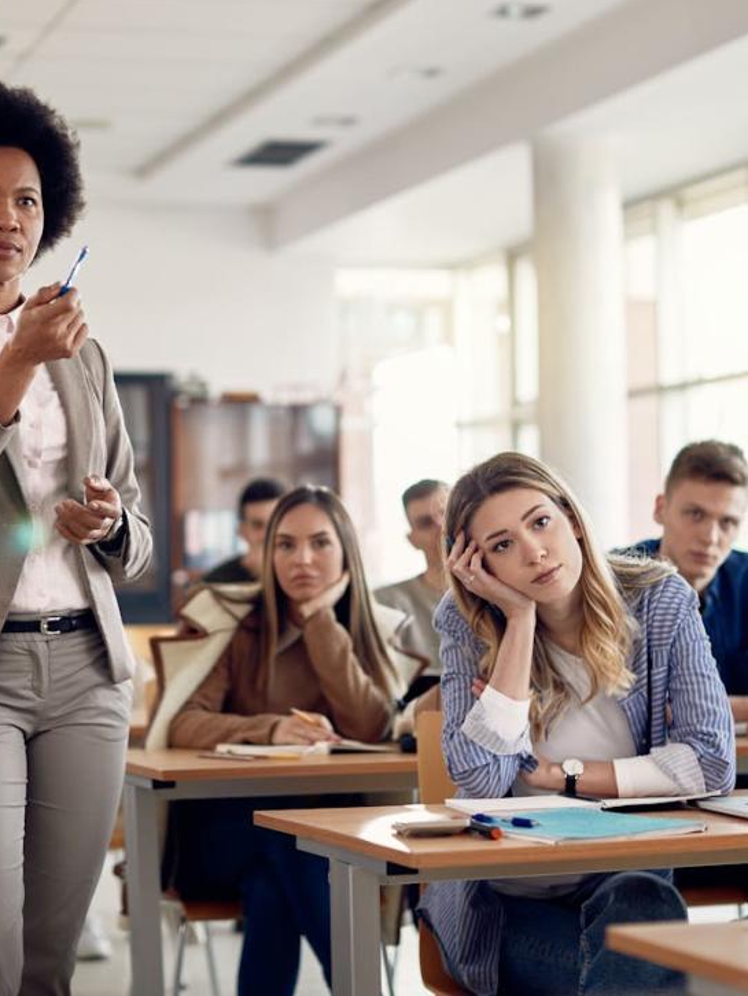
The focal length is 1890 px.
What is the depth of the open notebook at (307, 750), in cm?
380.5
